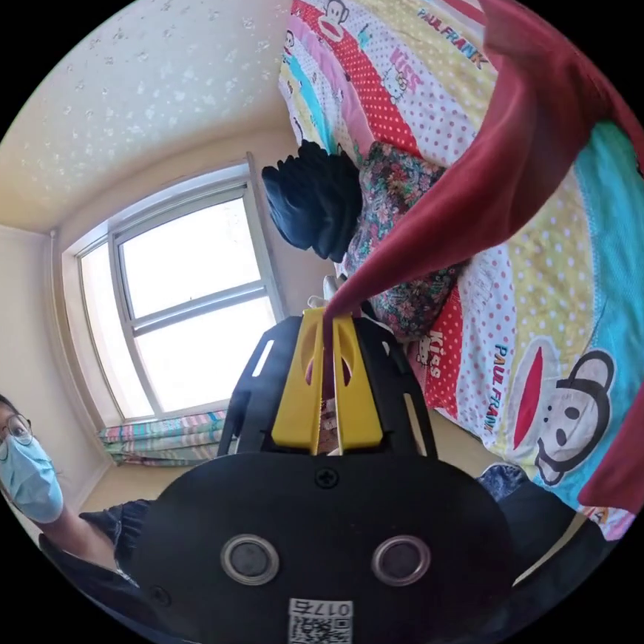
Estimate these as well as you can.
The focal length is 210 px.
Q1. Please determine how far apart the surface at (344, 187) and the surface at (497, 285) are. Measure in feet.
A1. 1.5 ft

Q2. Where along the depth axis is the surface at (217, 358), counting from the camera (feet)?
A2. 5.0 ft

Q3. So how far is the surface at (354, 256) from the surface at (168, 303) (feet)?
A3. 5.3 ft

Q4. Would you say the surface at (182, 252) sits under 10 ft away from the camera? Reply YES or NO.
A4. YES

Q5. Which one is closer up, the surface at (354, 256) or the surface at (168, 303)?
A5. The surface at (354, 256)

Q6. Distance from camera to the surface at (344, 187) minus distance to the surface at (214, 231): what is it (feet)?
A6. -3.1 ft

